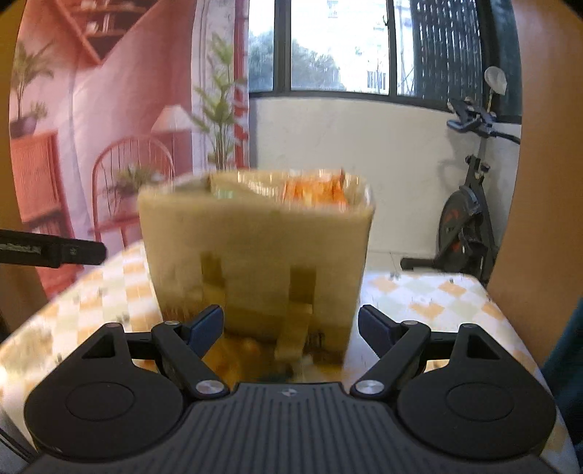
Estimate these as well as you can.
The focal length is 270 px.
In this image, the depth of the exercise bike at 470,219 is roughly 111.4 cm.
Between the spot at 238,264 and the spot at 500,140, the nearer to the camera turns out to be the spot at 238,264.
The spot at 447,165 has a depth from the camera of 147.4 cm.
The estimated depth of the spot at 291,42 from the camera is 148.4 cm.
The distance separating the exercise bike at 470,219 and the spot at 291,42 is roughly 155.9 cm.
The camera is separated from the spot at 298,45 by 148.7 cm.
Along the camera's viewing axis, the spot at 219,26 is 106.1 cm out.
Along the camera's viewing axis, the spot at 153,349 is 7.9 cm out.
